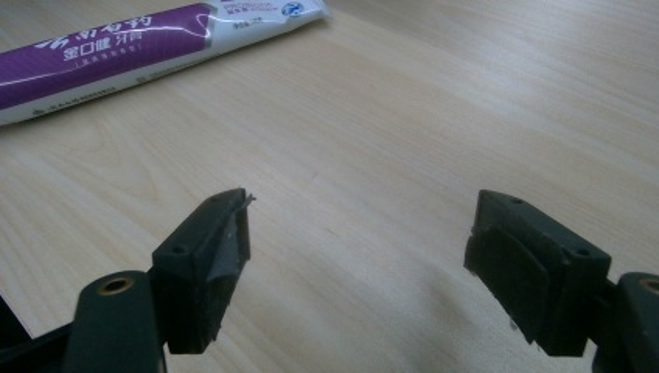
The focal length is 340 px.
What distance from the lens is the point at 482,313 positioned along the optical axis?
118mm

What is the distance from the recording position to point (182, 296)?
6.3 cm

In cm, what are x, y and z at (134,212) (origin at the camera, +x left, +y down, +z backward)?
(8.4, 1.1, -14.5)

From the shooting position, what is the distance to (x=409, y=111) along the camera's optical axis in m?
0.167

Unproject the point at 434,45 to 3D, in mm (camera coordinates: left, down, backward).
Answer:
(-60, -80, -191)

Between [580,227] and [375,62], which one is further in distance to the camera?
[375,62]

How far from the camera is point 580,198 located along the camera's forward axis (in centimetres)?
13.8

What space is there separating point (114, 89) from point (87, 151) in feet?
0.120

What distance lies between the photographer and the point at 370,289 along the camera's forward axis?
124mm

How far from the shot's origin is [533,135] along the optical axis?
0.510ft

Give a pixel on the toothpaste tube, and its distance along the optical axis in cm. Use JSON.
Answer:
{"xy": [146, 47], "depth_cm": 17.0}

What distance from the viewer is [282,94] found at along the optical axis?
177 millimetres

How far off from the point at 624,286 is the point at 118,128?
0.200 metres

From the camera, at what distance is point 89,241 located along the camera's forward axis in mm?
139

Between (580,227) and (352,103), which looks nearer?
(580,227)

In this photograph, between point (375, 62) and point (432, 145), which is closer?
point (432, 145)

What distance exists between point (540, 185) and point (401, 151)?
2.35 inches

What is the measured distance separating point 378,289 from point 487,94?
115mm
